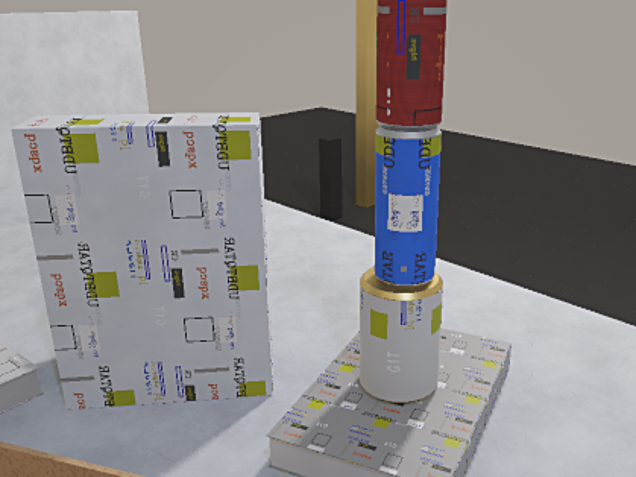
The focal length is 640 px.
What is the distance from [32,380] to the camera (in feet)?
2.158

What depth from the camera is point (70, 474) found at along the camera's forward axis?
0.463 m

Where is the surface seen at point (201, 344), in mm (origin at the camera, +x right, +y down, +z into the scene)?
(-108, 100, 621)

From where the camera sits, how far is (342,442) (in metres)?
0.527

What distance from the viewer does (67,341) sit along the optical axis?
61.3 centimetres

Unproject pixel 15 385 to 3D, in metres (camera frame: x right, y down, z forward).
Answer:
(-0.285, 0.140, 0.646)

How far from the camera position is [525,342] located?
2.356ft

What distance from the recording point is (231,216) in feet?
1.888

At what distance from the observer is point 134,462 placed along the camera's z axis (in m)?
0.568

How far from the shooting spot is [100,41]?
1.368 metres

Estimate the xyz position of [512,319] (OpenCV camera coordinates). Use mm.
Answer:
(240, 100, 768)

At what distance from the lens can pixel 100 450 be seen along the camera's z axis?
0.585 m
